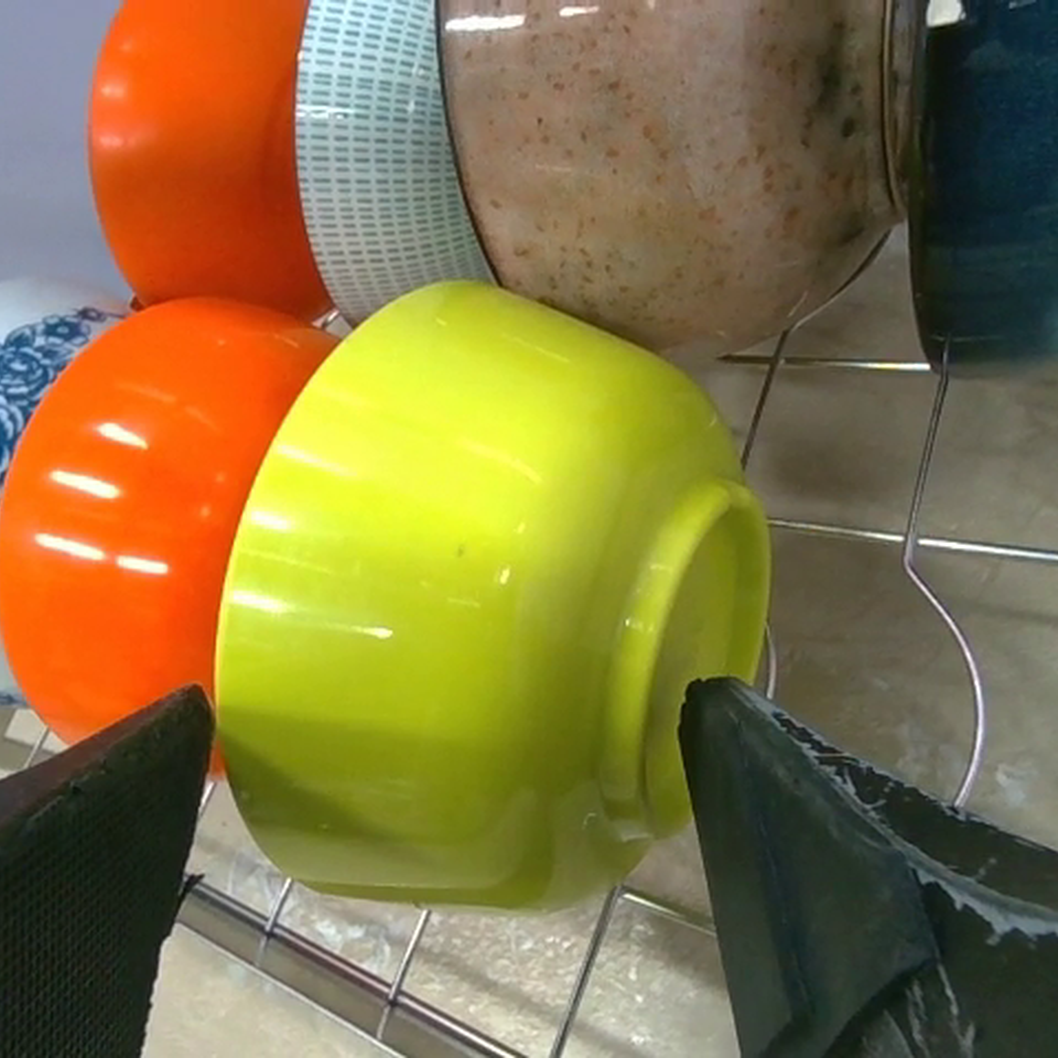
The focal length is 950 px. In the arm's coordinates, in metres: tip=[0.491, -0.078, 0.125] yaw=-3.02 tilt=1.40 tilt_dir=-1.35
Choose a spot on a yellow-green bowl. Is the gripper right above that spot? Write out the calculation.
Yellow-green bowl: at (501, 571)
Where the gripper would land: (462, 698)
Offset right in the image ≈ 0.021 m
Offset up in the image ≈ 0.005 m
Image right, in the arm's axes = (cos(yaw), sin(yaw)) = (cos(-3.02), sin(-3.02)) = (-0.993, -0.121)
Image up, in the arm's axes = (-sin(yaw), cos(yaw)) = (0.121, -0.993)
Move = offset right × image right + offset up × image up = 0.021 × (-0.993, -0.121) + 0.005 × (0.121, -0.993) = (-0.020, -0.008) m
New position = tip + move = (0.491, -0.078) + (-0.020, -0.008) = (0.471, -0.086) m
Length of the move = √((-0.020)² + (-0.008)²) = 0.022 m
Lined up (within 0.02 m)? 0.022 ≥ 0.02, so no
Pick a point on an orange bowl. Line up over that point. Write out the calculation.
Orange bowl: at (157, 419)
Where the gripper would land: (462, 698)
Offset right in the image ≈ -0.052 m
Offset up in the image ≈ 0.055 m
Image right, in the arm's axes = (cos(yaw), sin(yaw)) = (cos(-3.02), sin(-3.02)) = (-0.993, -0.121)
Image up, in the arm's axes = (-sin(yaw), cos(yaw)) = (0.121, -0.993)
Move = offset right × image right + offset up × image up = -0.052 × (-0.993, -0.121) + 0.055 × (0.121, -0.993) = (0.058, -0.048) m
New position = tip + move = (0.491, -0.078) + (0.058, -0.048) = (0.549, -0.126) m
Length of the move = √(0.058² + (-0.048)²) = 0.075 m
Lined up before the move (within 0.02 m)? 0.075 ≥ 0.02, so no
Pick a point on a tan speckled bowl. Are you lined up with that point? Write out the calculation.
Tan speckled bowl: at (671, 126)
Where the gripper would land: (462, 698)
Offset right in the image ≈ 0.051 m
Offset up in the image ≈ 0.077 m
Image right, in the arm's axes = (cos(yaw), sin(yaw)) = (cos(-3.02), sin(-3.02)) = (-0.993, -0.121)
Image up, in the arm's axes = (-sin(yaw), cos(yaw)) = (0.121, -0.993)
Move = offset right × image right + offset up × image up = 0.051 × (-0.993, -0.121) + 0.077 × (0.121, -0.993) = (-0.041, -0.083) m
New position = tip + move = (0.491, -0.078) + (-0.041, -0.083) = (0.450, -0.161) m
Length of the move = √((-0.041)² + (-0.083)²) = 0.093 m
Lined up (within 0.02 m)? 0.093 ≥ 0.02, so no
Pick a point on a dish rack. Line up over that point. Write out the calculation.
Dish rack: at (241, 913)
Where the gripper would land: (462, 698)
Offset right in the image ≈ -0.139 m
Offset up in the image ≈ -0.006 m
Image right, in the arm's axes = (cos(yaw), sin(yaw)) = (cos(-3.02), sin(-3.02)) = (-0.993, -0.121)
Image up, in the arm's axes = (-sin(yaw), cos(yaw)) = (0.121, -0.993)
Move = offset right × image right + offset up × image up = -0.139 × (-0.993, -0.121) + (-0.006) × (0.121, -0.993) = (0.137, 0.023) m
New position = tip + move = (0.491, -0.078) + (0.137, 0.023) = (0.628, -0.055) m
Length of the move = √(0.137² + 0.023²) = 0.139 m
Lined up before the move (within 0.02 m)? 0.139 ≥ 0.02, so no
